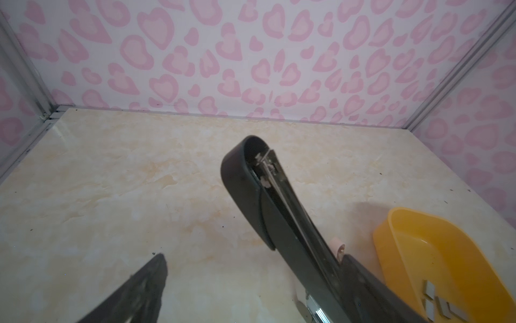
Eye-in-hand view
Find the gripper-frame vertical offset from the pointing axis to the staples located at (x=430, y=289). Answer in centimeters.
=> 23.6 cm down
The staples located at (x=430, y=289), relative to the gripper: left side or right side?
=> right
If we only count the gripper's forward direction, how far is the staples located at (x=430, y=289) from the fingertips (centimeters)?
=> 12.0 cm
